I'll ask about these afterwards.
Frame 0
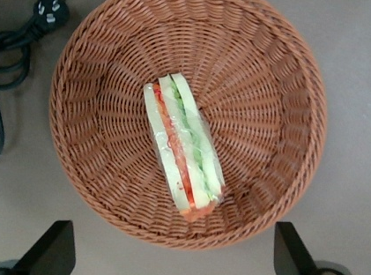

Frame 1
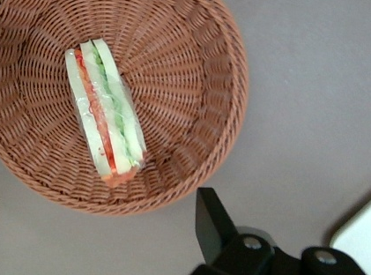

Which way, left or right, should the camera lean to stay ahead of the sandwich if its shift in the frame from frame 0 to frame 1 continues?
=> Left
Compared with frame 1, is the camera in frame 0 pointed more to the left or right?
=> Left
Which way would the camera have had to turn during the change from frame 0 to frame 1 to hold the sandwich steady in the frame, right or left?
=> Left
